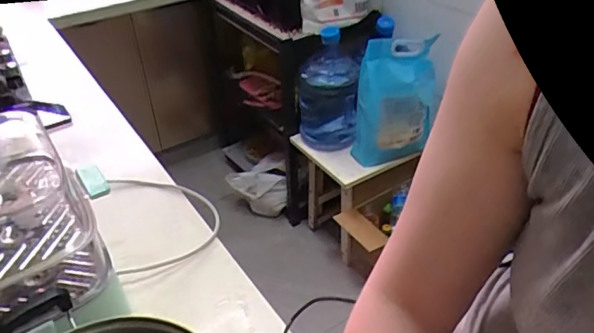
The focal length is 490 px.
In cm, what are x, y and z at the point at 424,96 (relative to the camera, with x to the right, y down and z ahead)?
(38.3, -21.1, 145.9)

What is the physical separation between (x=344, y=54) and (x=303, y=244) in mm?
783

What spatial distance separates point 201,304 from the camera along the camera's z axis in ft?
2.400

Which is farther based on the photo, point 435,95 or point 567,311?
point 435,95

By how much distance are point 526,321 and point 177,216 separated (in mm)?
658

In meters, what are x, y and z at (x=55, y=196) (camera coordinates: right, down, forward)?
(-0.283, 0.035, 0.571)

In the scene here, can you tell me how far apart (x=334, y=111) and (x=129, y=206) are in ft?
2.678

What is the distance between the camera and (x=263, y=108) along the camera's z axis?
177.5cm

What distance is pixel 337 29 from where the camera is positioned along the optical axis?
58.22 inches

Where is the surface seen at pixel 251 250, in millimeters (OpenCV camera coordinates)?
(-177, 330, 1909)

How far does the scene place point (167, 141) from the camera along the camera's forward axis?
7.052 ft

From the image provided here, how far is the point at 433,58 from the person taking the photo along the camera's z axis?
145.1cm

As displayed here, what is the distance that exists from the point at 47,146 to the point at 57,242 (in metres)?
0.157

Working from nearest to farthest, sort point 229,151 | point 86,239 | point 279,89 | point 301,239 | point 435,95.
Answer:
point 86,239
point 435,95
point 279,89
point 301,239
point 229,151

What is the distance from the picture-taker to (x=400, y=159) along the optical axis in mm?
1590

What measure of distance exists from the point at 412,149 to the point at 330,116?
0.950ft

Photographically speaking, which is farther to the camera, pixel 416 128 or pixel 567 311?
pixel 416 128

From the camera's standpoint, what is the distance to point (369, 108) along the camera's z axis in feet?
4.825

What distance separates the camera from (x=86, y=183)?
0.625m

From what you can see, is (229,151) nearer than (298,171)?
No

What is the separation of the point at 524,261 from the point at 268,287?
1538mm

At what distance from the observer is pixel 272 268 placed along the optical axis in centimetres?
185.6

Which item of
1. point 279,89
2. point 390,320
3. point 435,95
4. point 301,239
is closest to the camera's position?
point 390,320
